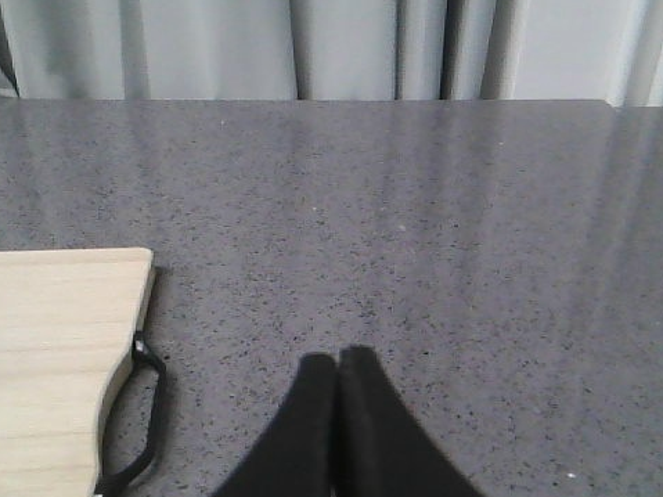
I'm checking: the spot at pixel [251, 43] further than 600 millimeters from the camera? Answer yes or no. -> Yes.
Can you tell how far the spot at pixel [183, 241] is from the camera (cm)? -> 49.9 centimeters from the camera.
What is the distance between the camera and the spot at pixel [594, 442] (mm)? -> Its depth is about 351 millimeters.
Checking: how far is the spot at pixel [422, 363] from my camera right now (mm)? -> The spot at pixel [422, 363] sits about 397 millimeters away.
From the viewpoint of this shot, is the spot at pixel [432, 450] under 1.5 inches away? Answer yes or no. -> No.
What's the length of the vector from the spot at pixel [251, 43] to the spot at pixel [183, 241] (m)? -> It's about 0.302 meters.
